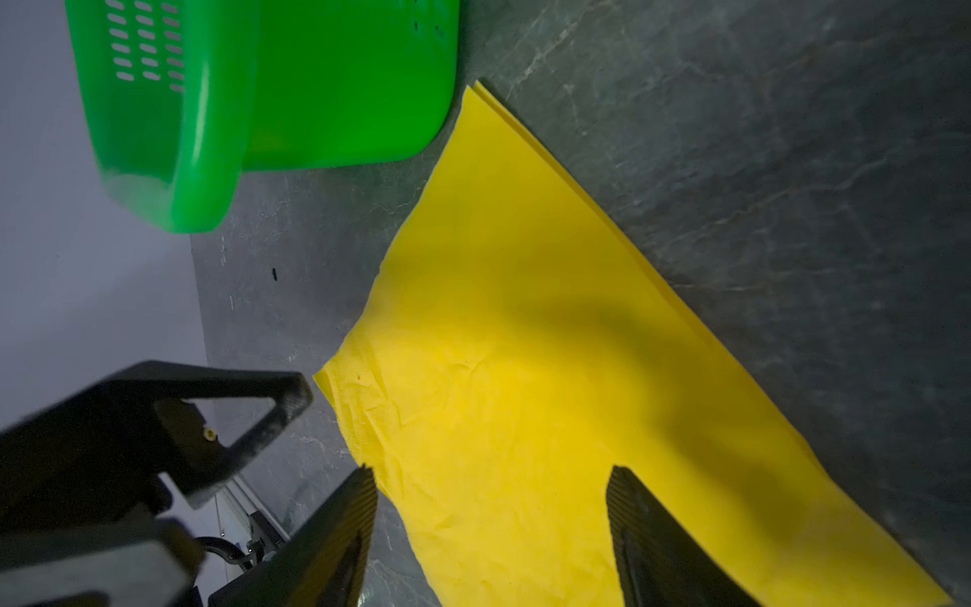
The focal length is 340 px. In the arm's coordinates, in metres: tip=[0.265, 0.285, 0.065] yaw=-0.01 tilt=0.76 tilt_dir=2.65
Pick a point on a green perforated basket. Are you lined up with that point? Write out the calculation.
Green perforated basket: pixel (224, 87)
Spot straight below the gripper: (568, 417)
Gap right in the image ≈ -0.055 m
Gap up in the image ≈ 0.098 m
Image right, in the arm's axes = (cos(yaw), sin(yaw)) = (cos(-0.01), sin(-0.01)) = (1.000, -0.010)
Image up, in the arm's axes = (-sin(yaw), cos(yaw)) = (0.010, 1.000)
Move = gap right × image right + gap up × image up = -0.055 × (1.000, -0.010) + 0.098 × (0.010, 1.000) = (-0.054, 0.099) m
Target = tip + move = (0.265, 0.285) + (-0.054, 0.099) = (0.211, 0.384) m
Distance to move = √((-0.054)² + 0.099²) = 0.113 m
Lined up (within 0.02 m)? 0.113 ≥ 0.02, so no
